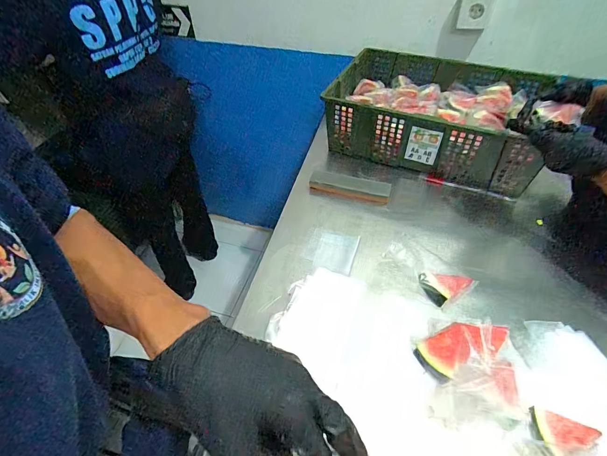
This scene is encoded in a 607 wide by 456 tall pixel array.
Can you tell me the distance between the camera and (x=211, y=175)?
1.409m

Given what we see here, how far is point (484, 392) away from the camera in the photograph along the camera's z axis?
0.468 metres

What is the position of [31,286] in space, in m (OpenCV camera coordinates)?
(-0.186, 0.040, 0.226)

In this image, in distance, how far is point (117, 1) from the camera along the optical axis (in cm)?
90.0

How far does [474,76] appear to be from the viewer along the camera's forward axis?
922 mm

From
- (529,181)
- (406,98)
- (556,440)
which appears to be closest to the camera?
(556,440)

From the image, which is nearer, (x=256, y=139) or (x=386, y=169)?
(x=386, y=169)

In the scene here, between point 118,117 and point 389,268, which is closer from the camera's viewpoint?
point 389,268

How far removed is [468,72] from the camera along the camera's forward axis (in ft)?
3.048

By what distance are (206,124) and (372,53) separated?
67.6 centimetres

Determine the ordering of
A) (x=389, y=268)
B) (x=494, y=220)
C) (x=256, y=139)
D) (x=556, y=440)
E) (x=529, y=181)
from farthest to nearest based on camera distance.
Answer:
(x=256, y=139) → (x=494, y=220) → (x=529, y=181) → (x=389, y=268) → (x=556, y=440)

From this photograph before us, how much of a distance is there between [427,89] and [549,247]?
0.560 m

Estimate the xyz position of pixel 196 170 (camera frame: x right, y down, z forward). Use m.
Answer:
(-0.473, -0.253, 1.468)

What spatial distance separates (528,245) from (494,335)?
361mm

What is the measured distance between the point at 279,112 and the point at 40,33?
680mm

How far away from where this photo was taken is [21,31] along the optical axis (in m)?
0.852

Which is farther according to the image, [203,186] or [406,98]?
[203,186]

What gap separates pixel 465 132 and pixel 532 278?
38.6 cm

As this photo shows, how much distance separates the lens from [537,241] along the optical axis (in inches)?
30.90

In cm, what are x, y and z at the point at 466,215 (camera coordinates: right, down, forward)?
(44.2, -3.5, 89.8)

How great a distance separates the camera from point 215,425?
0.222m

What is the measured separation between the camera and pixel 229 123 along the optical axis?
4.330 feet

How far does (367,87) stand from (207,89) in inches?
23.86
